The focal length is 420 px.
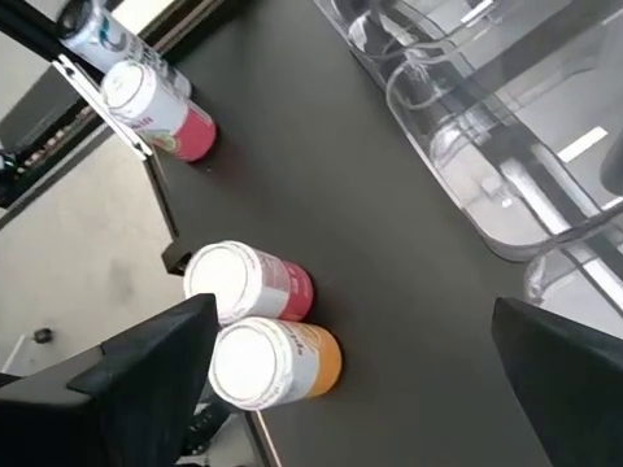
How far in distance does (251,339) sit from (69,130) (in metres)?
0.54

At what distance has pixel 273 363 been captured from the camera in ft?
0.97

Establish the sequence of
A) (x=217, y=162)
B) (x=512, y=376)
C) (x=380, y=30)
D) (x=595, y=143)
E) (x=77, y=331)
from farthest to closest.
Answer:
(x=77, y=331) > (x=217, y=162) > (x=380, y=30) > (x=595, y=143) > (x=512, y=376)

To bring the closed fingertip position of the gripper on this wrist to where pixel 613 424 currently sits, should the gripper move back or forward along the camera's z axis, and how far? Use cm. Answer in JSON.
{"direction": "back", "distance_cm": 4.1}

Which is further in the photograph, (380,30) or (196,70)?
(196,70)

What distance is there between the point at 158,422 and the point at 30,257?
8.245 ft

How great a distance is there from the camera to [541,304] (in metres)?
0.34

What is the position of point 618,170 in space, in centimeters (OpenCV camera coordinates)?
(25.1, -5.1, 33.7)

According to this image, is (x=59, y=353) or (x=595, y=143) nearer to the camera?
(x=595, y=143)

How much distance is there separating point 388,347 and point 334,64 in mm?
322

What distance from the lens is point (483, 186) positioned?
0.38m

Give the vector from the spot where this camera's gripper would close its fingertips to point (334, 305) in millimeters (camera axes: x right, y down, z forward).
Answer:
(10, 52, 304)

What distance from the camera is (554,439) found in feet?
0.27

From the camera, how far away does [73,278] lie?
6.441 ft

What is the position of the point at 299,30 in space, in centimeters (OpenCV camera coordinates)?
(-1.5, -25.3, 52.5)

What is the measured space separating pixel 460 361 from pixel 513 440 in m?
0.07

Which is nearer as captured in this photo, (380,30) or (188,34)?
(380,30)

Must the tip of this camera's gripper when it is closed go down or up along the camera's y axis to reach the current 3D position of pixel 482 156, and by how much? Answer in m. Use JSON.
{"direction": "up", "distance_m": 0.091}

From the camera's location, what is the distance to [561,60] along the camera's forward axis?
1.238 feet

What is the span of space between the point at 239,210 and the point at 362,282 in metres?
0.17

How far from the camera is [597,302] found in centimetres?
32.1

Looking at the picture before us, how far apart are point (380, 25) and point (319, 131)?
0.14m

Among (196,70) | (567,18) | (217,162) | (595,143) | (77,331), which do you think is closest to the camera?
(595,143)

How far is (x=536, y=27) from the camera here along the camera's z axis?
1.294 ft

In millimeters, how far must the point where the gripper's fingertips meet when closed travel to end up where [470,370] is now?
285

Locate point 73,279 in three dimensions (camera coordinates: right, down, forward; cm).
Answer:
(-110.7, 21.5, 196.0)

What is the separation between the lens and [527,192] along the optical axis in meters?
0.36
